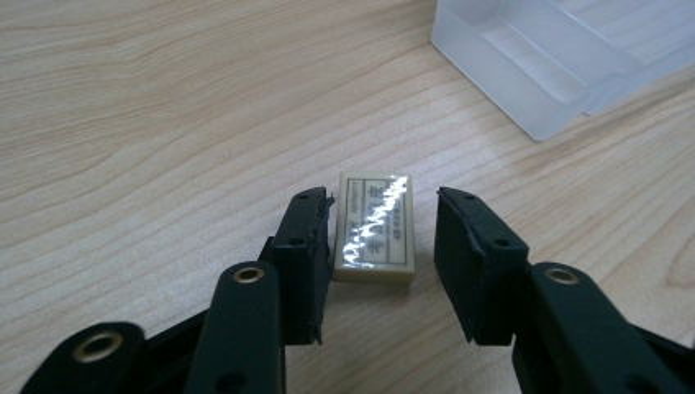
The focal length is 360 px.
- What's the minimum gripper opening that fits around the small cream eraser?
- 1.9 centimeters.
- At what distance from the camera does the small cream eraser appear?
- 9.5 centimeters.
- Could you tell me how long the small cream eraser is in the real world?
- 3.1 centimeters.
